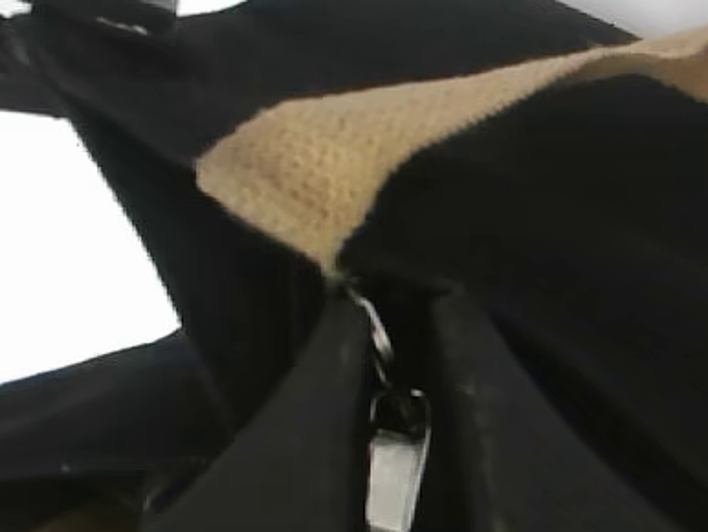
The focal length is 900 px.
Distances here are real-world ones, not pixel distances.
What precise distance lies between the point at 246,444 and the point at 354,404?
0.040 feet

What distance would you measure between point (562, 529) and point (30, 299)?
0.34 m

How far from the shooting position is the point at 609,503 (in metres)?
0.07

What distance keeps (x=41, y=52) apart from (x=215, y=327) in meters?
0.05

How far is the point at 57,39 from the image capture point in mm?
139

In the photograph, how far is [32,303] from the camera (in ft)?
1.26

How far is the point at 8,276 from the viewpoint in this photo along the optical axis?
387mm

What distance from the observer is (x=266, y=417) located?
9.1 centimetres

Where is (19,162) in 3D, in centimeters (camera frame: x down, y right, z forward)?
(-4.3, -13.6, 37.6)

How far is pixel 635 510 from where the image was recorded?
7.4cm

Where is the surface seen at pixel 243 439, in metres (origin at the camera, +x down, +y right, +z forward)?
(0.016, -0.010, 0.088)

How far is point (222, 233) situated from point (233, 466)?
54 millimetres

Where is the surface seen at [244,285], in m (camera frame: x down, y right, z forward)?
(0.003, -0.015, 0.131)

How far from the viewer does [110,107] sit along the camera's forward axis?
132 mm

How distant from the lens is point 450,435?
96mm

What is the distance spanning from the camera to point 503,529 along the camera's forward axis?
2.82 inches
